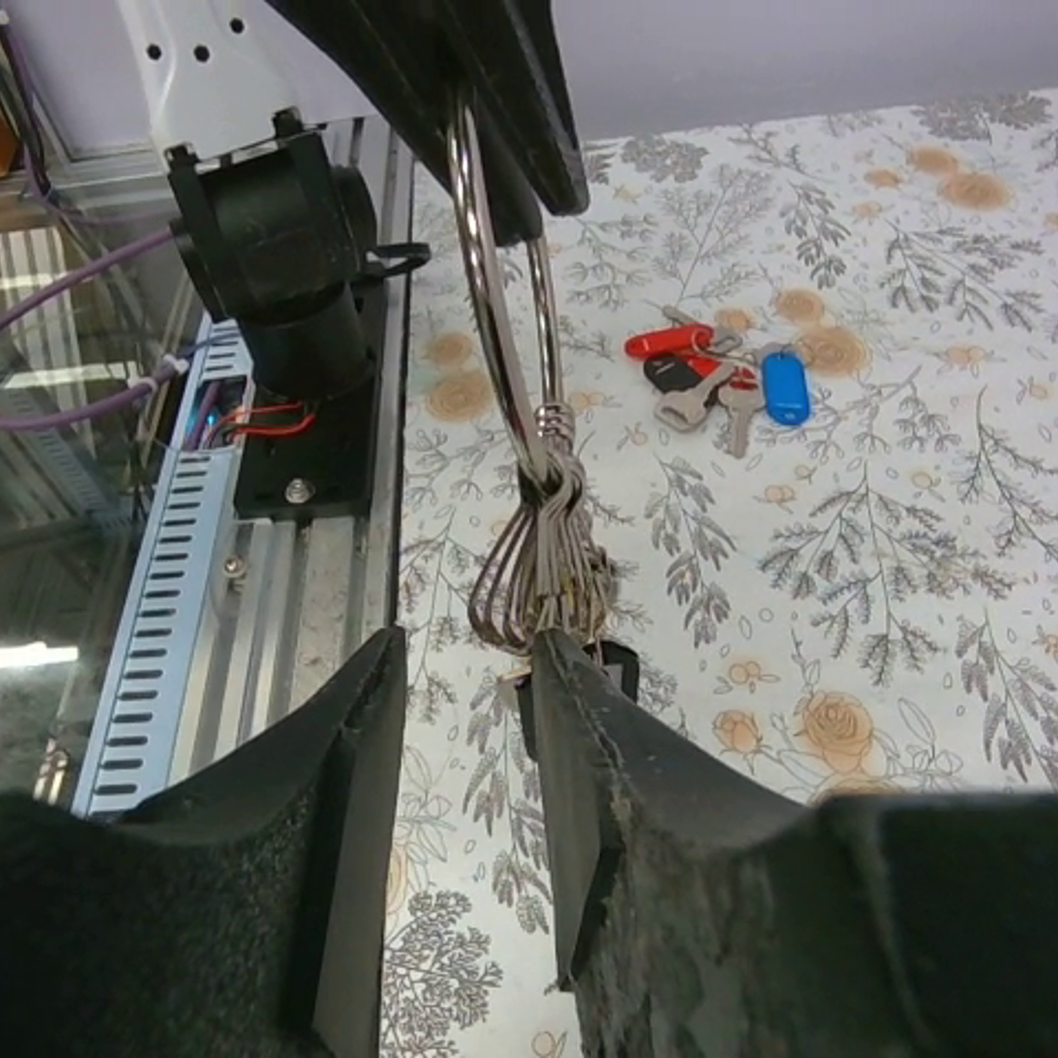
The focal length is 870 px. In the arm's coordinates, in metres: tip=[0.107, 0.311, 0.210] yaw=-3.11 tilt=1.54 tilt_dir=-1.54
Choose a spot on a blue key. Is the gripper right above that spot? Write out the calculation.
Blue key: at (783, 373)
Where the gripper would land: (545, 941)
Offset right in the picture ≈ 0.139 m
Offset up in the picture ≈ 0.270 m
Picture right, in the arm's axes = (cos(yaw), sin(yaw)) = (cos(-3.11), sin(-3.11)) = (-1.000, -0.032)
Picture up, in the arm's axes = (-sin(yaw), cos(yaw)) = (0.032, -1.000)
Move = offset right * picture right + offset up * picture up = 0.139 * (-1.000, -0.032) + 0.270 * (0.032, -1.000) = (-0.130, -0.274) m
Goal = tip + move = (0.107, 0.311) + (-0.130, -0.274) = (-0.023, 0.037) m
Length of the move = sqrt((-0.130)^2 + (-0.274)^2) = 0.303 m
Lined up (within 0.02 m)? 0.303 >= 0.02, so no
